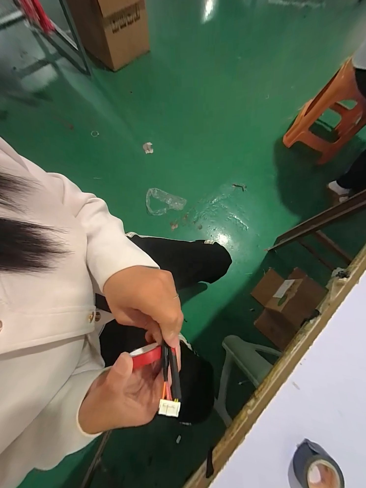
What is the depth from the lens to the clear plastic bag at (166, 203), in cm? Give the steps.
Edge pixels: (145, 196), (182, 210)
True size across the line of sight ≈ 25.0 cm
Size in pixels = √((182 - 145)² + (210 - 196)²) = 40 px
Focal length ≈ 180 px
Depth = focal length · true size / size in pixels = 180 · 25.0 / 40 = 112.5 cm
